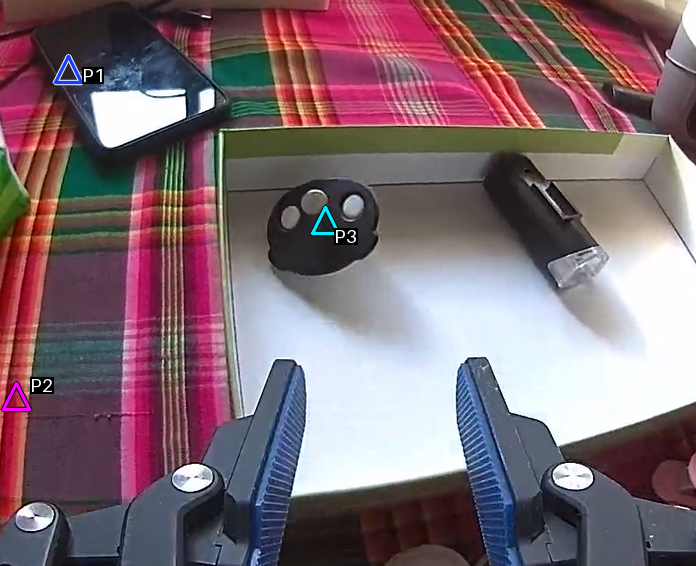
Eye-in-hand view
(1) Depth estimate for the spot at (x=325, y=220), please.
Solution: 203 mm
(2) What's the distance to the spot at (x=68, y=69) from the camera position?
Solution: 267 mm
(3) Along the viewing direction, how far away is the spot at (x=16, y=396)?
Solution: 168 mm
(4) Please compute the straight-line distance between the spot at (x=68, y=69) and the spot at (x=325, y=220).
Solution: 196 mm
